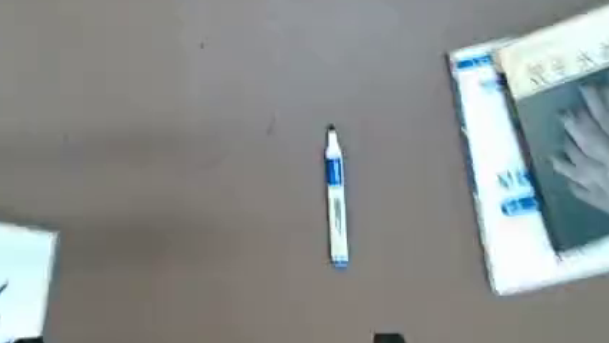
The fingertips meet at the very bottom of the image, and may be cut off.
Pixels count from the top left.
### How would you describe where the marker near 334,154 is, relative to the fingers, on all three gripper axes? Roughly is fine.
Right 0.09 meters, then up 0.00 meters, then forward 0.37 meters.

